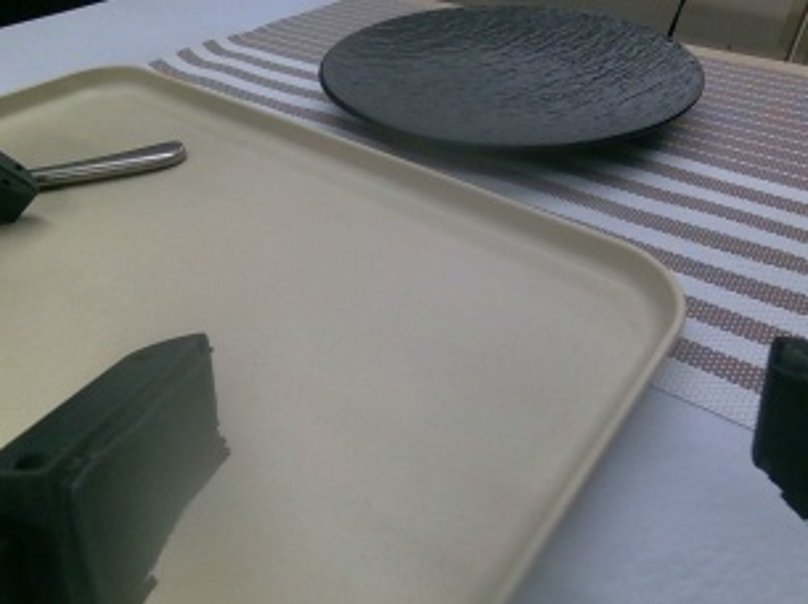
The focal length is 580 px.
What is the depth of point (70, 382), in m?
0.190
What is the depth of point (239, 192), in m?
0.269
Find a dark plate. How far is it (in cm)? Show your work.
Location: (499, 78)
Endpoints: (321, 78), (703, 78)
Apparent size = 703 − 321 = 382 px
True size ≈ 21.1 cm
Distance from the camera = focal length × true size ÷ apparent size = 580 × 21.1 ÷ 382 = 32.0 cm
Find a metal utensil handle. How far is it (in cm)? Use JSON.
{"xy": [152, 157], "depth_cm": 28.2}
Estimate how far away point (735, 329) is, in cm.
20.5
